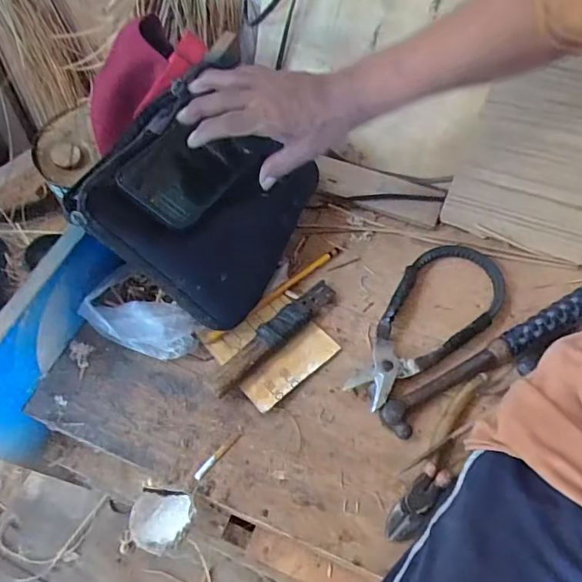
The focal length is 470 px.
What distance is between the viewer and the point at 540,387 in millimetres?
352

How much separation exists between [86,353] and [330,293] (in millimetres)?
247

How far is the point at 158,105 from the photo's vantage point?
1.552 ft

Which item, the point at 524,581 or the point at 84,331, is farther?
the point at 84,331

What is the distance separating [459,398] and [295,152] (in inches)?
10.59

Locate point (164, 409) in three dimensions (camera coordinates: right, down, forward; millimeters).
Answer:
(-116, 108, 429)

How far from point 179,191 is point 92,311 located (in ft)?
0.44

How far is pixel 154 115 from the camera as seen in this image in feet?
1.56

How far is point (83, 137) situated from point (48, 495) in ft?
1.72

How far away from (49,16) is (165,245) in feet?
1.74

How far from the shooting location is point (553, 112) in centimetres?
43.2

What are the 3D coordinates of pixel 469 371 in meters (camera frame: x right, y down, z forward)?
(0.166, 0.075, 0.437)

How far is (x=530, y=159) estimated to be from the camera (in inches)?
18.53

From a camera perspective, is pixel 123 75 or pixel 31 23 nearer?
pixel 123 75

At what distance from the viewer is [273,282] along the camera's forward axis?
487mm

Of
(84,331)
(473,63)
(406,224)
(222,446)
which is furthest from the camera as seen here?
(406,224)

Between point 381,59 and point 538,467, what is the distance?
32.2 cm

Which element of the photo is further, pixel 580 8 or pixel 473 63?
pixel 473 63

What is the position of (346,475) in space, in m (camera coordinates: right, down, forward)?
(0.047, 0.159, 0.403)

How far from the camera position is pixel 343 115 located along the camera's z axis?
0.39 meters

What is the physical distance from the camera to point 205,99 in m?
0.41

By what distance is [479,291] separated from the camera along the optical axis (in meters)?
0.51

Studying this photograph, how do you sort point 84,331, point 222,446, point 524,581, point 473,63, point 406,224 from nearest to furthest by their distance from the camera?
point 524,581
point 473,63
point 222,446
point 84,331
point 406,224
